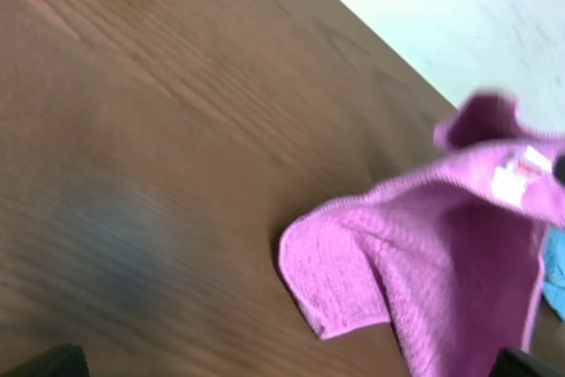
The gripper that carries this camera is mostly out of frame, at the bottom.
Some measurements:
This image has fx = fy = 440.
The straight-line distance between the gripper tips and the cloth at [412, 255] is 289 mm.
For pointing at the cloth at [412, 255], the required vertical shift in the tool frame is down.
